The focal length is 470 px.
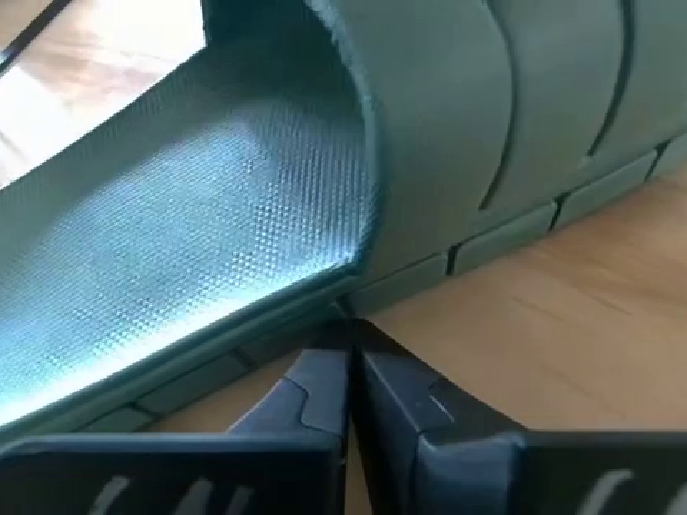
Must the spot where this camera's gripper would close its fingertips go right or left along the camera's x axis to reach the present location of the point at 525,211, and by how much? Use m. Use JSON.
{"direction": "right", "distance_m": 0.038}

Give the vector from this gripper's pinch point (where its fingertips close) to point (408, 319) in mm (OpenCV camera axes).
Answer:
(13, -4, 6)

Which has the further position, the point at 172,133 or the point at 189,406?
the point at 172,133

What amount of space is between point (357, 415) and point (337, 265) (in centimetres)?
3.3

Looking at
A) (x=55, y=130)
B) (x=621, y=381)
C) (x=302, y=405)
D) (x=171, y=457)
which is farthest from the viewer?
(x=55, y=130)

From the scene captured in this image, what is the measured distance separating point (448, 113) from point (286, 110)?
0.083m

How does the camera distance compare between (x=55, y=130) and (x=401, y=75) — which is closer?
(x=401, y=75)

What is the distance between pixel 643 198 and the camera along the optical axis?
0.118 m

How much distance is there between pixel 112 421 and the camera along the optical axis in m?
0.106

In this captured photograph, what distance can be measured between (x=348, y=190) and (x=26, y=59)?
0.216 meters

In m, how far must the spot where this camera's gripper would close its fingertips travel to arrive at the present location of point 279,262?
0.028

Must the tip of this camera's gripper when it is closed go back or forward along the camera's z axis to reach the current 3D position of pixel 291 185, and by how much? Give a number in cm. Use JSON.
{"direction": "forward", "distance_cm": 2.3}

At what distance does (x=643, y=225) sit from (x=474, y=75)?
0.221 ft

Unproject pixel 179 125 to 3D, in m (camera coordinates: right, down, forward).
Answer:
(-0.056, -0.045, 0.155)

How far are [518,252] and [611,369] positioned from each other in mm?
33

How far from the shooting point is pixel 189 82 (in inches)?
6.38

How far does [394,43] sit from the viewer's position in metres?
0.069

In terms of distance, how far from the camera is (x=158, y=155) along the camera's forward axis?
0.492 ft

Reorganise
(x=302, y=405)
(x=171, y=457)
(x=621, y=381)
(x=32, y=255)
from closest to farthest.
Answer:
(x=171, y=457) → (x=302, y=405) → (x=621, y=381) → (x=32, y=255)

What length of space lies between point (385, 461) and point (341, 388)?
0.052ft

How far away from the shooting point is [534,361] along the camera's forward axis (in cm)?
10.5

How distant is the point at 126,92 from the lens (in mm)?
193

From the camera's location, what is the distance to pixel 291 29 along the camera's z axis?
0.161 m

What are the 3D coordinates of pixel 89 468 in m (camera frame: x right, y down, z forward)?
(-0.020, 0.016, 0.034)

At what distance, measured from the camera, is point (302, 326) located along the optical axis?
10.8cm

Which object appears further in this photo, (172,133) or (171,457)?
(172,133)

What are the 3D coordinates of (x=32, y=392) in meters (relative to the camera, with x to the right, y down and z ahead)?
(-0.079, 0.034, 0.111)
